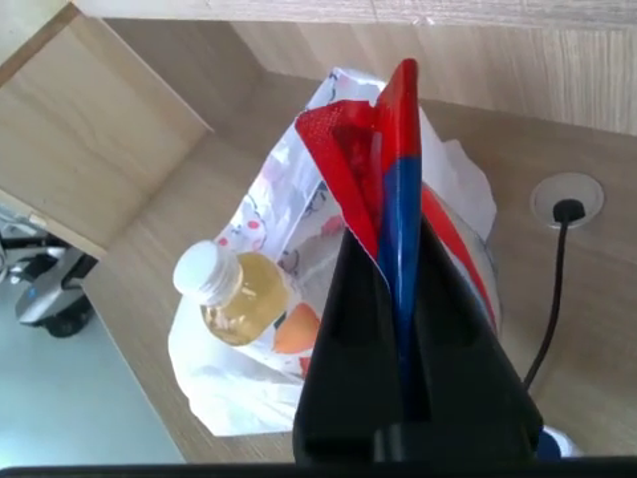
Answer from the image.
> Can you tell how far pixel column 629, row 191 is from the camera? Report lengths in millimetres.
Roughly 336 mm
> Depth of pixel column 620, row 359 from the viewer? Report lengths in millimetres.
Roughly 281 mm
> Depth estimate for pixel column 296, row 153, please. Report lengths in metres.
Roughly 0.410 m
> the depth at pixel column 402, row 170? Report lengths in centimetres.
Roughly 8.2 cm
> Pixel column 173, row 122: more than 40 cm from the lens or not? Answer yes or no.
Yes
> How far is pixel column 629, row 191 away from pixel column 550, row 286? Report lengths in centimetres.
Roughly 10.4 cm
